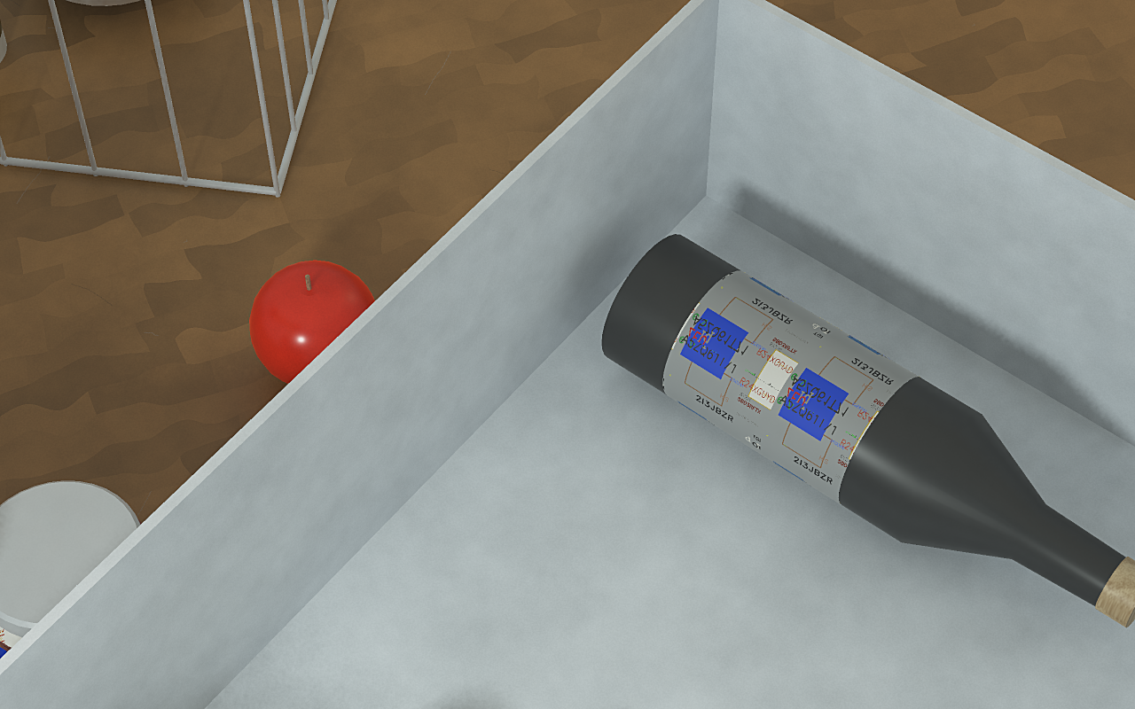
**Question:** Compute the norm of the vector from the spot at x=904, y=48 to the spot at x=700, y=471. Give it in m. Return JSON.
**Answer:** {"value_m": 0.33}

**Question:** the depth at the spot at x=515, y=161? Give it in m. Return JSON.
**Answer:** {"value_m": 1.35}

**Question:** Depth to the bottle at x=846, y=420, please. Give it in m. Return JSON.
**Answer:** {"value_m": 1.16}

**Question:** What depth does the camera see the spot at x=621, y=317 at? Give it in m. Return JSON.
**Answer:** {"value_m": 1.21}

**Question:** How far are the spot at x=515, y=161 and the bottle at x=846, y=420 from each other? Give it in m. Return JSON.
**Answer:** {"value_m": 0.30}

